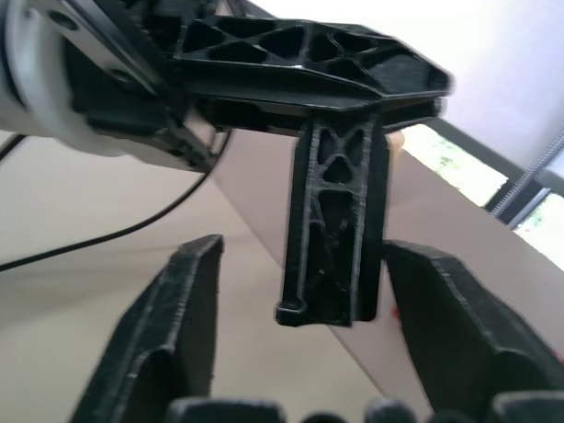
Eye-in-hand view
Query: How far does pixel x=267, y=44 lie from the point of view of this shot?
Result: The camera is 10.0 centimetres from pixel x=267, y=44.
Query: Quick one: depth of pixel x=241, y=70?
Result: Estimated at 9.6 centimetres.
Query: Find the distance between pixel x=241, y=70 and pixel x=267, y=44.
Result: About 1.2 centimetres, straight-line.
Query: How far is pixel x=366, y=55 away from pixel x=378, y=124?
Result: 1.9 centimetres
